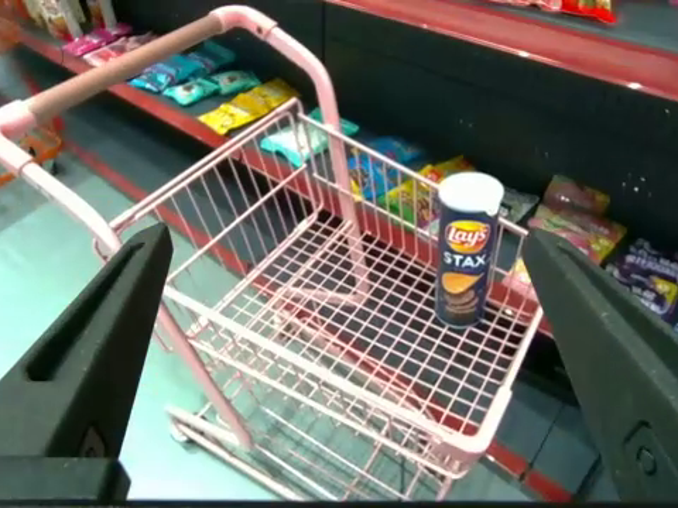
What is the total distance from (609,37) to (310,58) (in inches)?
14.85

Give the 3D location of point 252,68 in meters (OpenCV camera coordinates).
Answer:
(-0.250, -0.532, 1.316)

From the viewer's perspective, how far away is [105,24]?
1.534m

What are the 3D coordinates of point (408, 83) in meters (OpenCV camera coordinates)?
(0.151, -0.370, 1.017)

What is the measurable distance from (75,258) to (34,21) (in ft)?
3.081

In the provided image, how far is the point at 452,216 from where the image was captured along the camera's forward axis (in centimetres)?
50.8

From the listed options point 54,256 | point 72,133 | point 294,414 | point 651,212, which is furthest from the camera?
point 72,133

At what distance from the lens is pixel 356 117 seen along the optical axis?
1.157 meters

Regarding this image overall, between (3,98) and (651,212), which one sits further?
(3,98)

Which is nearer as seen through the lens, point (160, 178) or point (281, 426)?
point (281, 426)

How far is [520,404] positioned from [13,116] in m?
1.091

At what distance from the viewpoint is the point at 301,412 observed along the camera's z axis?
1.110 metres

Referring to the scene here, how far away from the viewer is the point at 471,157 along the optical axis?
1026mm

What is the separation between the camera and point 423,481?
990 millimetres

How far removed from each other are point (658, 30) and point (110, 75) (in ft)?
1.996

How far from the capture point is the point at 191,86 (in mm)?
1226

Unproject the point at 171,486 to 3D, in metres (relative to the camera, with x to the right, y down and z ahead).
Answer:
(-0.376, 0.522, 1.005)

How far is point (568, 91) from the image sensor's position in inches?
32.77

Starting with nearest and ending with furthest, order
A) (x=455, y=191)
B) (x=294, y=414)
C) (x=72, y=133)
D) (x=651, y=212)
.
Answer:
1. (x=455, y=191)
2. (x=651, y=212)
3. (x=294, y=414)
4. (x=72, y=133)

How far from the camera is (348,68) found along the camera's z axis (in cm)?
109.5

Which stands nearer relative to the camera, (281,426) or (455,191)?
(455,191)

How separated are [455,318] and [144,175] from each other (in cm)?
154.1

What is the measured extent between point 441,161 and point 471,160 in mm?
64
